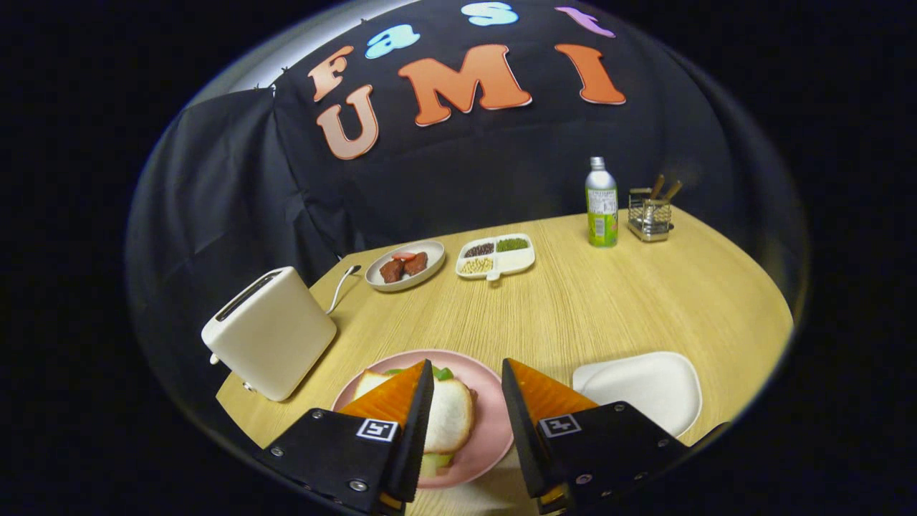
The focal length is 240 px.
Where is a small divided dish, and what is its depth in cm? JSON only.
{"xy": [514, 260], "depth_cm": 43.3}
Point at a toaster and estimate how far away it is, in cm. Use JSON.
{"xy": [281, 341], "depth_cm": 24.4}
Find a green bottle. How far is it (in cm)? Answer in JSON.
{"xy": [599, 181], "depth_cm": 33.2}
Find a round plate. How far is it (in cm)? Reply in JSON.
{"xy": [428, 246], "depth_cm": 59.9}
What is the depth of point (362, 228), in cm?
95.1
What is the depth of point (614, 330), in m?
0.24
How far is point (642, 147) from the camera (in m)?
0.45
